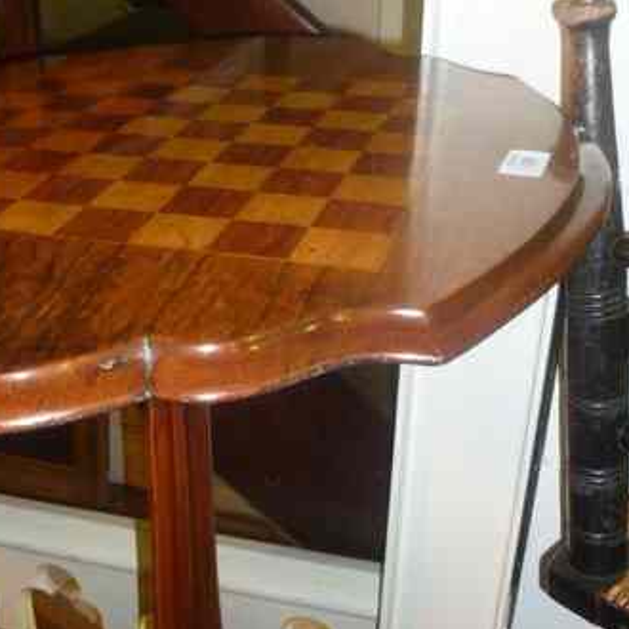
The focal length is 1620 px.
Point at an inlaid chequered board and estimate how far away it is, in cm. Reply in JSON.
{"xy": [164, 164], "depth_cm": 91.1}
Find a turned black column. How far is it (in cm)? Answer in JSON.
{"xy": [595, 317], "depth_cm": 94.7}
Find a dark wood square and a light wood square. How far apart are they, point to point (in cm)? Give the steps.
Dark wood square: at (105, 223), depth ~ 84.3 cm
Light wood square: at (344, 250), depth ~ 79.9 cm
Difference across the image ~ 12.1 cm
Depth difference = 84.3 - 79.9 = 4.4 cm
Straight-line distance = sqrt(difference across the image**2 + depth difference**2) = sqrt(12.1**2 + 4.4**2) = 12.9 cm
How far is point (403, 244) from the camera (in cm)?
80.0
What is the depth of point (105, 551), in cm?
132.6
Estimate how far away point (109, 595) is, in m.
1.36
